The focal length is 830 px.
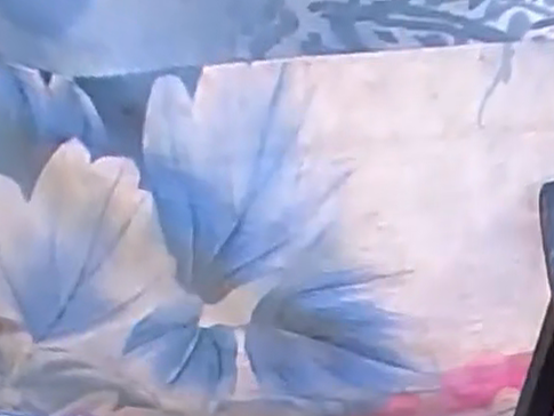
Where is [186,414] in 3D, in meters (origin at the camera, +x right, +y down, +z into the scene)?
(-0.103, 0.238, 0.959)

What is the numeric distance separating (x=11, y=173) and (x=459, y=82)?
386 millimetres

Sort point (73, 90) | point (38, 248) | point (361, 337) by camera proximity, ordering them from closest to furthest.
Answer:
1. point (73, 90)
2. point (38, 248)
3. point (361, 337)

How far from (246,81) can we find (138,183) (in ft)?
0.466

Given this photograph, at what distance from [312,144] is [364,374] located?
1.020 ft

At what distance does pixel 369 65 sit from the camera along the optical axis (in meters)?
0.694

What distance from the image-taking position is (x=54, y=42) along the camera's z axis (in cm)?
64.0

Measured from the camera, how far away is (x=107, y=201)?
2.520 ft

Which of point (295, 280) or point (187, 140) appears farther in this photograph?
point (295, 280)

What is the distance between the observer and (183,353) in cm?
87.2

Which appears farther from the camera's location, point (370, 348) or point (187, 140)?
point (370, 348)

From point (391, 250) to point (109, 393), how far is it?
1.170ft

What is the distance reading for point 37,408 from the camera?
0.910 m

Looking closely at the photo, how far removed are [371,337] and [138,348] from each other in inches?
9.68

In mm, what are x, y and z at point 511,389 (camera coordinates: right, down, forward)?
(281, 217, 967)

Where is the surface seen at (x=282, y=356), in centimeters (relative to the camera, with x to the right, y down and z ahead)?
(0.6, 15.8, 88.4)

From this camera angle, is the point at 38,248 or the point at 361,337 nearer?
the point at 38,248

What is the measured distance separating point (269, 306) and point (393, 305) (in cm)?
12.9

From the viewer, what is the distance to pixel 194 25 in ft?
2.172

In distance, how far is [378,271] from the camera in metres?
0.811

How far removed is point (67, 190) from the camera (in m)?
0.753

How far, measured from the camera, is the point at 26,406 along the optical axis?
907 mm

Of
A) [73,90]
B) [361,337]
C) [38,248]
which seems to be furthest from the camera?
[361,337]
